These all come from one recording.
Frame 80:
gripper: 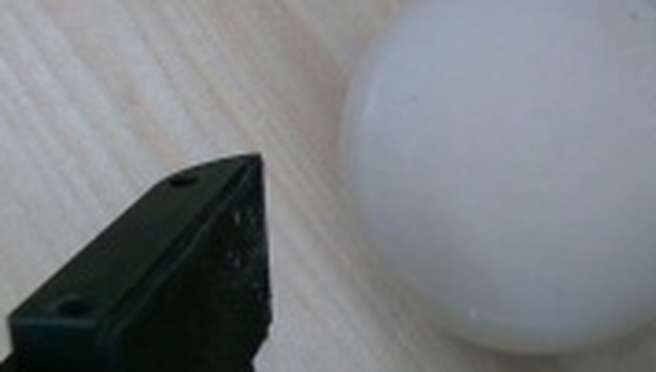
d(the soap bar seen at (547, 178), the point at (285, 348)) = 69mm
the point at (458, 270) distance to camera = 123mm
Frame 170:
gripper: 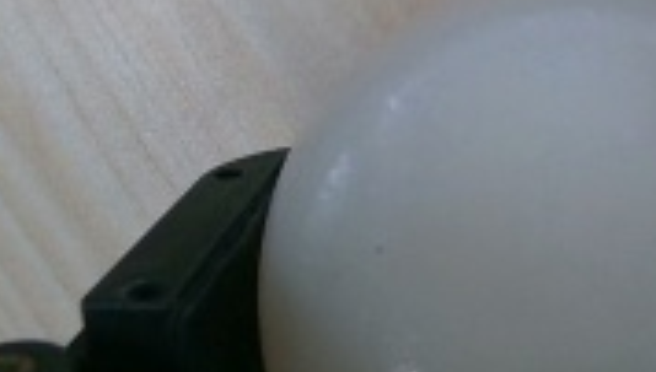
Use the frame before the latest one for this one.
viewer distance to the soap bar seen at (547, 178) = 117mm
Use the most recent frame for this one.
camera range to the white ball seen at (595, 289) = 69mm
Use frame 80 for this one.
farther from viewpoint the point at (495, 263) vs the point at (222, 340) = the point at (495, 263)
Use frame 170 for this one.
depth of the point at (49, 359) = 73mm
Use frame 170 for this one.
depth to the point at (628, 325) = 69mm
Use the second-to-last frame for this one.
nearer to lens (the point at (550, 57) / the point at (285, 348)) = the point at (550, 57)
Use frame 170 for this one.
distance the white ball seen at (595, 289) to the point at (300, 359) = 29mm
